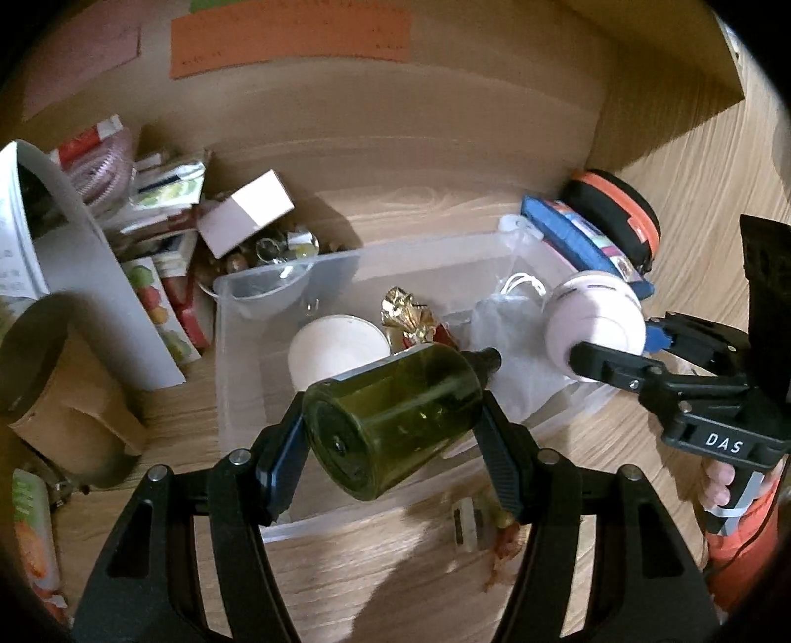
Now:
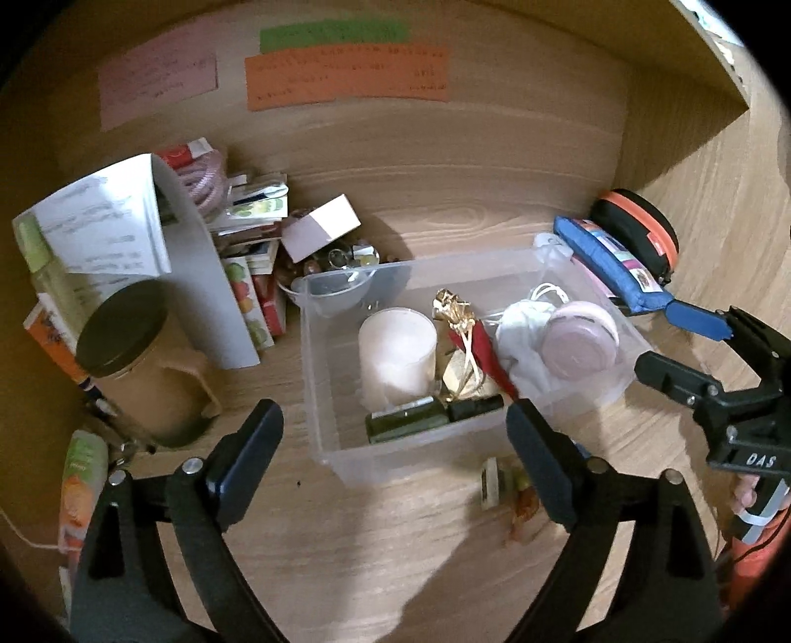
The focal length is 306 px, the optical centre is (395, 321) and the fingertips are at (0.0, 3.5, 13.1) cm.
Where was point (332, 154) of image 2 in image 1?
[266, 124]
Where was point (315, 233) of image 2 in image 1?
[239, 220]
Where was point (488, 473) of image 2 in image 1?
[463, 516]
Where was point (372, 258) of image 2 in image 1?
[310, 247]
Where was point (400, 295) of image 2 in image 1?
[346, 289]
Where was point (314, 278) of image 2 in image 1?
[238, 277]
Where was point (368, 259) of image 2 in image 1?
[305, 249]
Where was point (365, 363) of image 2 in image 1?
[299, 386]
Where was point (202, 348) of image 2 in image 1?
[117, 370]
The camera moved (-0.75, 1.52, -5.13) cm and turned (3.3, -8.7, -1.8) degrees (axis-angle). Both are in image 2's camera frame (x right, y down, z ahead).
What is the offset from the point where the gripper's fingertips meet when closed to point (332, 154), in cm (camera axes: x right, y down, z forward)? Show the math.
Same point in image 1: (266, 124)
Lens distortion: too large to triangulate
Depth by eye ~ 27.9 cm
Right of the camera ~ -6.5 cm
Down from the camera ~ -17.4 cm
Offset = (right, down, depth) - fingertips = (-6.5, -17.4, 27.9) - (0.0, 3.5, 13.1) = (-6.5, -20.9, 14.8) cm
Between the fingers? no
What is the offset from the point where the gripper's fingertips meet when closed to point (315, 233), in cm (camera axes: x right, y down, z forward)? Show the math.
Same point in image 1: (239, 220)
Lens distortion: too large to triangulate
Depth by eye ~ 26.0 cm
Right of the camera ~ -7.2 cm
Down from the camera ~ -7.9 cm
Offset = (right, down, depth) - fingertips = (-7.2, -7.9, 26.0) - (0.0, 3.5, 13.1) = (-7.2, -11.4, 12.9) cm
Between the fingers? no
